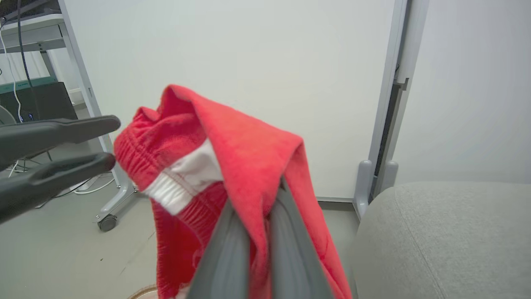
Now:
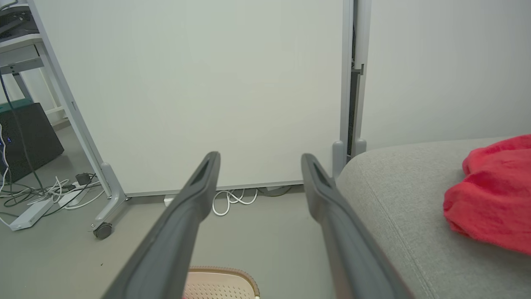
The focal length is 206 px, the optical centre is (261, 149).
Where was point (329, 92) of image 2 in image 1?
[363, 106]
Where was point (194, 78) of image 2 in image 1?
[216, 75]
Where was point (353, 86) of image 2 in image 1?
[392, 101]
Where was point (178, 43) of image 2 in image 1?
[203, 36]
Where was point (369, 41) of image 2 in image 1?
[418, 52]
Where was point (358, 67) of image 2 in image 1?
[401, 81]
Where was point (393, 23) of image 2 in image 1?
[449, 35]
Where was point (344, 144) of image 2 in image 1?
[372, 165]
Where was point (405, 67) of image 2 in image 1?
[456, 86]
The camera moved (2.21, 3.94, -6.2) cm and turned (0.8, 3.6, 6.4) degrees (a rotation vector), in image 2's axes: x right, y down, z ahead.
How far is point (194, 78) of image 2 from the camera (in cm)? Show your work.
In image 1: (216, 75)
Lens distortion: small
Corrected for the turn = (216, 75) rotated by (-0.8, -3.6, -6.4) degrees = (195, 83)
Parallax in y = 83 − 78 = 5 px, too small to triangulate
Depth by eye ≈ 69.6 cm
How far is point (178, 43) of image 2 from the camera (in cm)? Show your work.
In image 1: (203, 36)
Lens distortion: small
Corrected for the turn = (203, 36) rotated by (-0.8, -3.6, -6.4) degrees = (177, 45)
Parallax in y = 45 − 43 = 2 px, too small to triangulate
Depth by eye ≈ 65.0 cm
